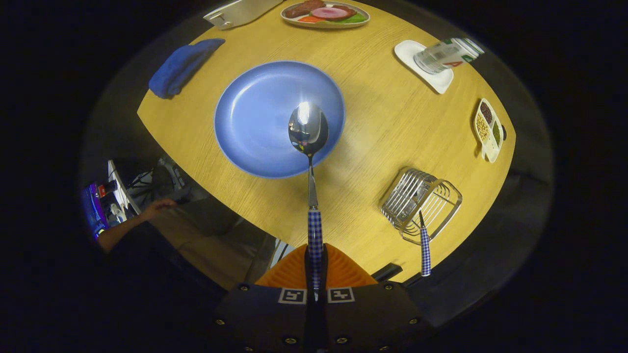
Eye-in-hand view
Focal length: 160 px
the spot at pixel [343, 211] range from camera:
275 millimetres.
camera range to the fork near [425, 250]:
163 millimetres.
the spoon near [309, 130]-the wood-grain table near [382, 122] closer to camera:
The spoon.
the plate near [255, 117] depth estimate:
222 millimetres.
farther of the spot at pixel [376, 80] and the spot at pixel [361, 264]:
The spot at pixel [361, 264].
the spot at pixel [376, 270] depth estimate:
326 millimetres.
